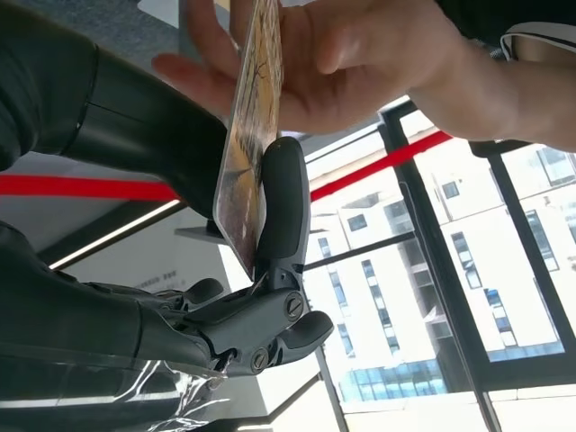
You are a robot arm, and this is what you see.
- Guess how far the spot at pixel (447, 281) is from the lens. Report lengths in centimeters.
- 327.0 cm
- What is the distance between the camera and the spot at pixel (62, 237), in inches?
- 165.2 in
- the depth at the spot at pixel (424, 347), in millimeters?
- 3636 mm
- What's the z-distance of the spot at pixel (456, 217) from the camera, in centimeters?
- 331.4 cm
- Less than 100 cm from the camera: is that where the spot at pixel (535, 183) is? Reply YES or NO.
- NO
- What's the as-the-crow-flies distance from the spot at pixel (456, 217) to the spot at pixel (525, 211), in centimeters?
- 48.4 cm
